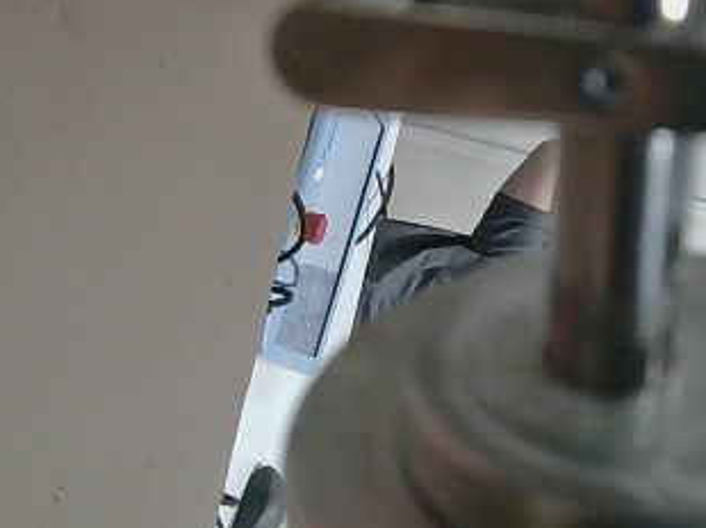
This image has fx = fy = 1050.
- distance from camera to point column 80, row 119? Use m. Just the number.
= 0.410
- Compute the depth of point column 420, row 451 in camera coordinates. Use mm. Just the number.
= 120
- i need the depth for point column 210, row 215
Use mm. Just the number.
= 557
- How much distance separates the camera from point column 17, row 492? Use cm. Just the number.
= 44.5
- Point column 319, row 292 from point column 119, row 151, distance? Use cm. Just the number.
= 63.5
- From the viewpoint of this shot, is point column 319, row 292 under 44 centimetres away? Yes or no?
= No.
